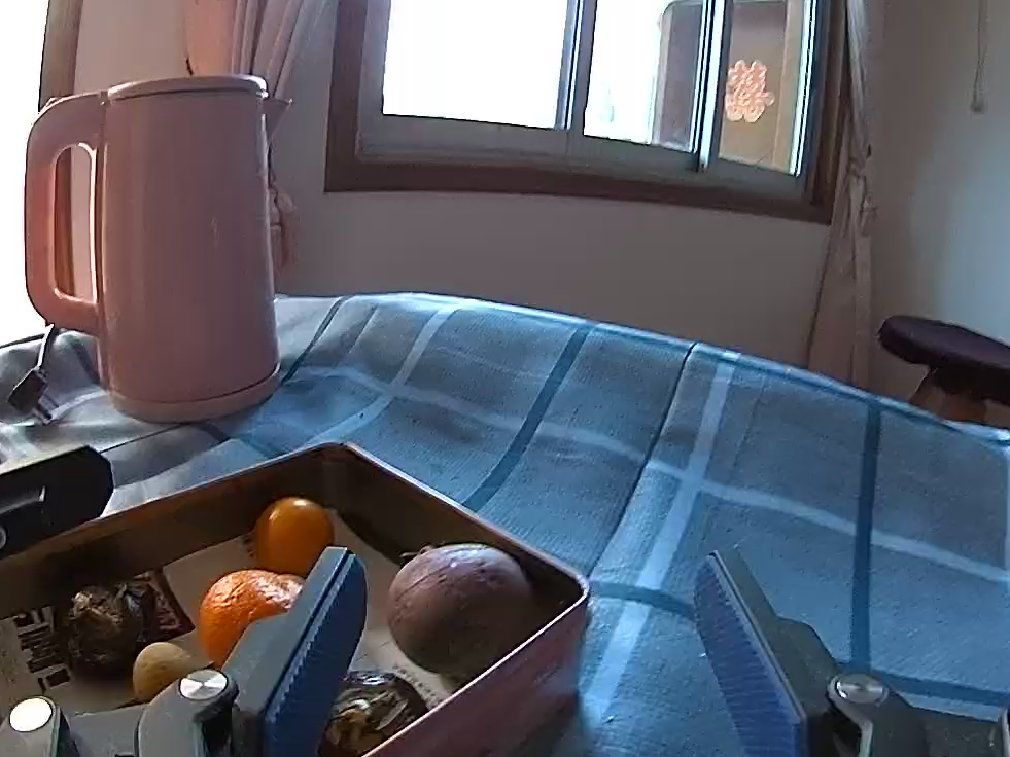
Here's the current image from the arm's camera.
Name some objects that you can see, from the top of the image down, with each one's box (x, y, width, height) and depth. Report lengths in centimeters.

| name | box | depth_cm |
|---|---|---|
| pink electric kettle | [25, 76, 260, 346] | 36.5 |
| orange fruit | [252, 497, 82, 80] | 23.6 |
| orange fruit | [196, 569, 106, 96] | 17.4 |
| dark wrapped candy | [57, 581, 103, 95] | 16.9 |

